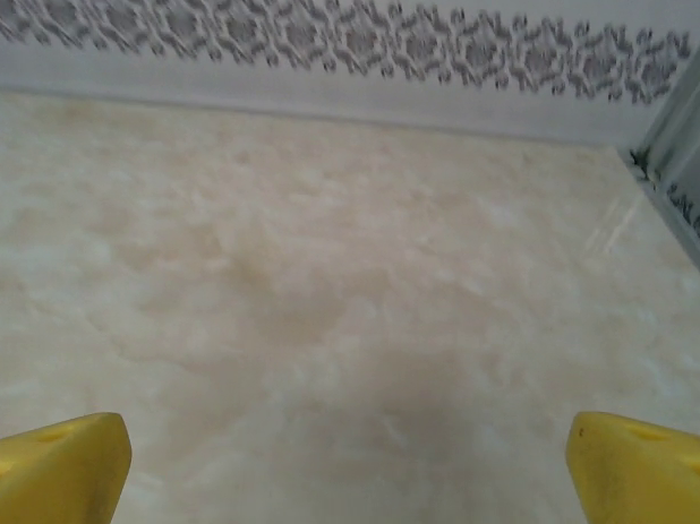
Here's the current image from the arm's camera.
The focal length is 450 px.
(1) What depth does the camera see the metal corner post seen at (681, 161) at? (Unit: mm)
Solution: approximately 474 millimetres
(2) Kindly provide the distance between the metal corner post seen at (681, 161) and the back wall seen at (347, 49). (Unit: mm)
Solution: approximately 373 millimetres
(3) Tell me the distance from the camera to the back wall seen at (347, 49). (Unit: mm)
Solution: approximately 451 millimetres
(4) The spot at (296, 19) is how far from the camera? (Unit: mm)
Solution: approximately 435 millimetres
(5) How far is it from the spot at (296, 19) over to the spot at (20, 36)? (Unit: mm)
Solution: approximately 289 millimetres
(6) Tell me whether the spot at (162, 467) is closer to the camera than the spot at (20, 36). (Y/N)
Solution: Y
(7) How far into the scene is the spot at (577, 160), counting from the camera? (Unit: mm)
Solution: approximately 448 millimetres
